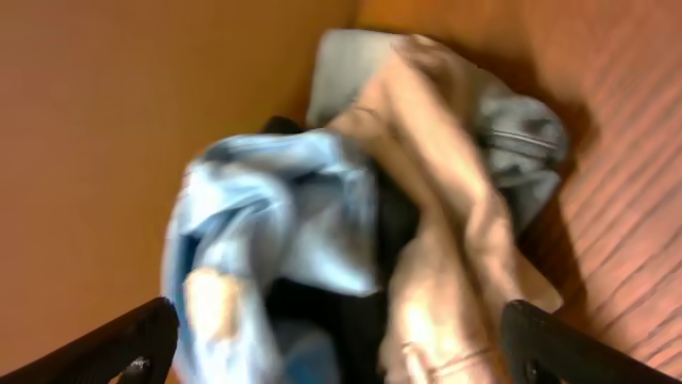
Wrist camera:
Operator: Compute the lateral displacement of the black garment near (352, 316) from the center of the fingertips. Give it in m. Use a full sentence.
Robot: In the left-right direction, the black garment near (352, 316) is displaced from the claw by 0.007 m right.
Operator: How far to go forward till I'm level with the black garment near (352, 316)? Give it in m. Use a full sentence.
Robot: Looking down the gripper's axis, the fingertips are behind the black garment near (352, 316) by 0.070 m.
